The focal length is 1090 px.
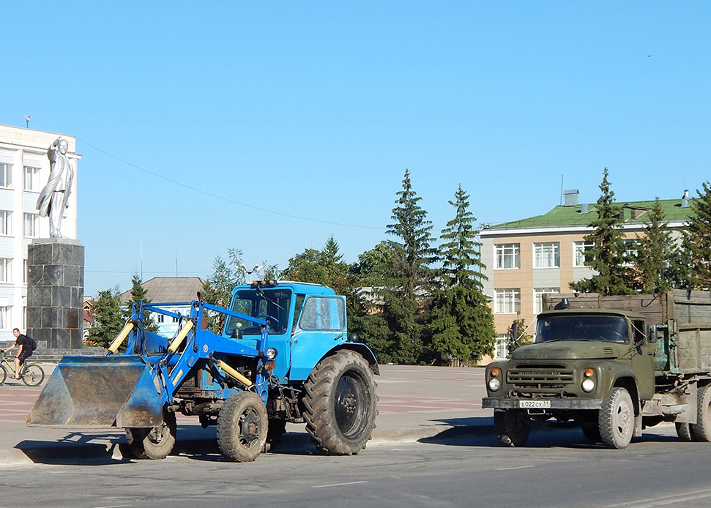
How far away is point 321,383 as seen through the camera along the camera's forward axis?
15459 millimetres

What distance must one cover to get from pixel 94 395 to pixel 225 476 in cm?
203

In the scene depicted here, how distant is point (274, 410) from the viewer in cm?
1565

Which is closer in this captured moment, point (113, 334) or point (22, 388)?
point (22, 388)

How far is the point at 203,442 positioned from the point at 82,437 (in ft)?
5.96

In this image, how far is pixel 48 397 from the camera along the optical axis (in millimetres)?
13784

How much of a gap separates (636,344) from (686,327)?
177cm

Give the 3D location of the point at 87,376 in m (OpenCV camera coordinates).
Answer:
(-3.38, 1.55, 13.76)

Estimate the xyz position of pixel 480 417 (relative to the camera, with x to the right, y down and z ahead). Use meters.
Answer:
(2.71, 3.54, 23.56)

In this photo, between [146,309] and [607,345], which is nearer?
[146,309]

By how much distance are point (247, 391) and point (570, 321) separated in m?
6.34

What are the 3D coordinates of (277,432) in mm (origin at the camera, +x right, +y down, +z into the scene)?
(-1223, 2795, 17024)

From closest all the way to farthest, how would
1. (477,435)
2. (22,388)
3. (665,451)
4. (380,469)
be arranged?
(380,469) < (665,451) < (477,435) < (22,388)

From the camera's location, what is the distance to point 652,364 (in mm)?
18280

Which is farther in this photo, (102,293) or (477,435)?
(102,293)

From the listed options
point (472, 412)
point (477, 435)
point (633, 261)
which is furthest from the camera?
point (633, 261)

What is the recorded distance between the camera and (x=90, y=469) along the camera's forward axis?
1384 centimetres

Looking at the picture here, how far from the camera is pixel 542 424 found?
18191 mm

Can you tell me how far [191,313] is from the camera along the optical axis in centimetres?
1451

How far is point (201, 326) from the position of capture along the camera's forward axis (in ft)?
48.2

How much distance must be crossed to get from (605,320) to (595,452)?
2.44 m

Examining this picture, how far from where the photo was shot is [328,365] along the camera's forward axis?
51.6 feet

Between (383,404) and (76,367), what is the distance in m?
15.1
